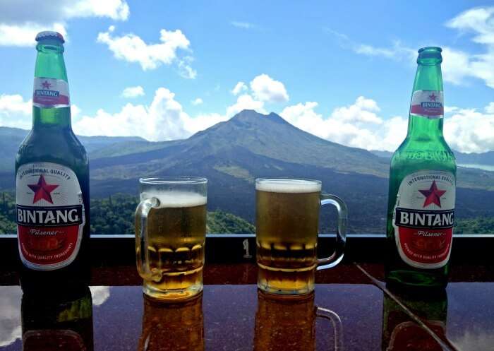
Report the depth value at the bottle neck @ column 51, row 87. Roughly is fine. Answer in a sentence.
Seen from the camera, the bottle neck @ column 51, row 87 lies at a depth of 0.73 m.
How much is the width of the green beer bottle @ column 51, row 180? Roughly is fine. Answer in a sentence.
The physical width of the green beer bottle @ column 51, row 180 comes out to 0.08 m.
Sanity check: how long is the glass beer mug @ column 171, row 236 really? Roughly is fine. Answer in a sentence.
End to end, the glass beer mug @ column 171, row 236 spans about 0.13 m.
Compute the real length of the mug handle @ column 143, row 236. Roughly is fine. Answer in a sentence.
Physically, the mug handle @ column 143, row 236 is about 0.08 m in length.
